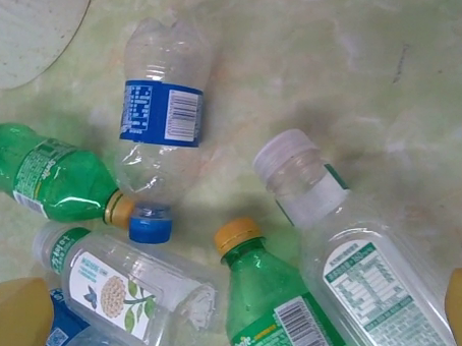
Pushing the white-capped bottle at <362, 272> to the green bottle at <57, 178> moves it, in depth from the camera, farther
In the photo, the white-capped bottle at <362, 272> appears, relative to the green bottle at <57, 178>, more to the right.
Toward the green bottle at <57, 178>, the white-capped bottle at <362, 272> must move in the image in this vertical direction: up.
